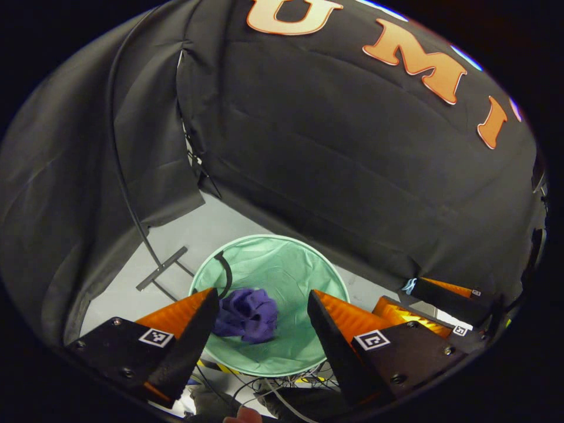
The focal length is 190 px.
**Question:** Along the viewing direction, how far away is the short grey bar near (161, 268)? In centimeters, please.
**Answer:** 54.4

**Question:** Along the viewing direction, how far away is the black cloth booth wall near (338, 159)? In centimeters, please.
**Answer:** 58.9

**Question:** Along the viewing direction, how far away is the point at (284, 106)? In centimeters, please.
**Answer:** 51.1

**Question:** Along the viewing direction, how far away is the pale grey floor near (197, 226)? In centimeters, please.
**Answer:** 70.8

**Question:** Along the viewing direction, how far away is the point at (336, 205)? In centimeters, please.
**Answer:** 70.2

